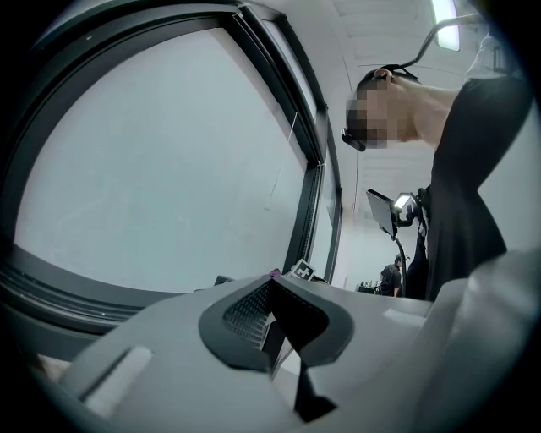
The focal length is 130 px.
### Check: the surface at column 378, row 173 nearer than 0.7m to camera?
Nope.

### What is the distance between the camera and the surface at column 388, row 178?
About 162.3cm from the camera.

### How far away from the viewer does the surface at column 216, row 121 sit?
Approximately 25.0cm.

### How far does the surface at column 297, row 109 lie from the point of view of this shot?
It's 43.6cm away.

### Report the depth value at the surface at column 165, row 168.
18.2cm, roughly.

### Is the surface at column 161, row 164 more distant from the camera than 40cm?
Nope.

